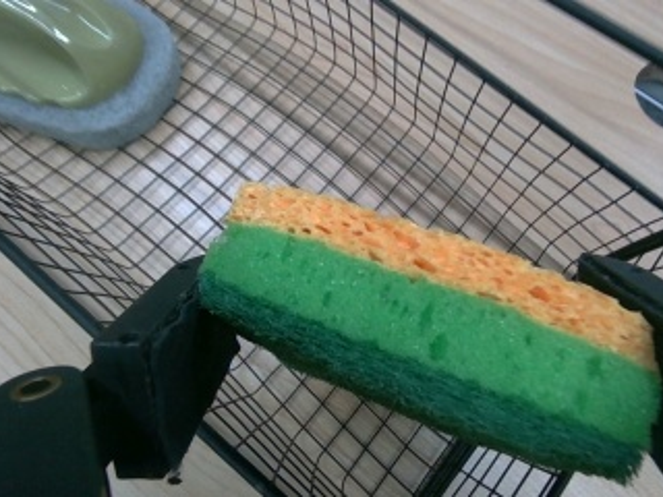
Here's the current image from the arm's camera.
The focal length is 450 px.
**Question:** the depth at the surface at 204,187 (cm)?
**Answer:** 22.3 centimeters

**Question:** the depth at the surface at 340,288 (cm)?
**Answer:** 6.6 centimeters

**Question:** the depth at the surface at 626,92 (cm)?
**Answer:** 24.1 centimeters

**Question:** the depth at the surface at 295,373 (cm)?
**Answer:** 19.5 centimeters

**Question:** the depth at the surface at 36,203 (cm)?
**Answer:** 22.0 centimeters

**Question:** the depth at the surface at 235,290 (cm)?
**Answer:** 7.1 centimeters

